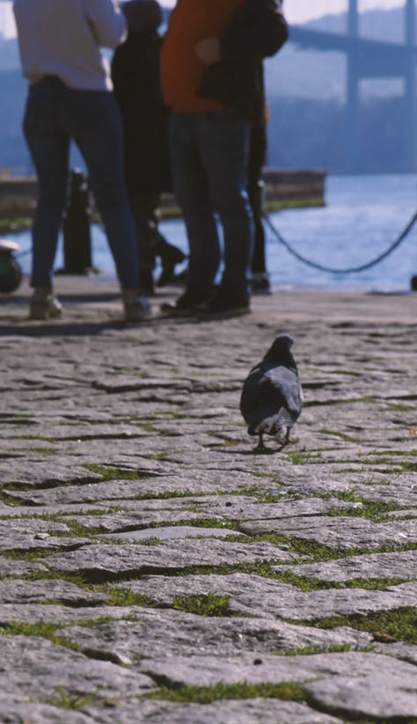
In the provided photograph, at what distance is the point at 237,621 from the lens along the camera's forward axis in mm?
4470

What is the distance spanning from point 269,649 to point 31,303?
36.0ft

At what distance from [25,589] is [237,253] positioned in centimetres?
979

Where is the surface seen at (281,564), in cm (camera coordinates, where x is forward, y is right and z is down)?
(520, 13, 35)

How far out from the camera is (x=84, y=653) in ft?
13.6

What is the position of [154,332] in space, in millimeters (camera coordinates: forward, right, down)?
(13906, -250, -138)

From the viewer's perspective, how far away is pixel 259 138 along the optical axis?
1711cm

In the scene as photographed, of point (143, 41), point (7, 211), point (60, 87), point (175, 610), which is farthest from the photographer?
point (7, 211)

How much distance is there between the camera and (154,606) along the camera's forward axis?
4684 mm

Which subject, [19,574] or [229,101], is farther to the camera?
[229,101]

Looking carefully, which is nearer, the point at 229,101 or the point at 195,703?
the point at 195,703

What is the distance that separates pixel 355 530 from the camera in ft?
18.8

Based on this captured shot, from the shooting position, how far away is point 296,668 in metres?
4.01

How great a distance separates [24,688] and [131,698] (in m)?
0.15

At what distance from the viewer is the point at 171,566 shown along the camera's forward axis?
5153 millimetres

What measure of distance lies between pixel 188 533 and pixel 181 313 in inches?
380

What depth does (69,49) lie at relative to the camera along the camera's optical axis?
1357 centimetres

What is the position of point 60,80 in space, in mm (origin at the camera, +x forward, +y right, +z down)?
(13739, -677, -1286)

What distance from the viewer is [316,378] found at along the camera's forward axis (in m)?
10.4

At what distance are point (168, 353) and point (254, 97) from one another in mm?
2400

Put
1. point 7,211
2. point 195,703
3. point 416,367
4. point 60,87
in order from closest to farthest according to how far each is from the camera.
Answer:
point 195,703
point 416,367
point 60,87
point 7,211

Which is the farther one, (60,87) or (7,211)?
(7,211)

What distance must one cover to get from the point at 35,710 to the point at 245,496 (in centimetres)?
283
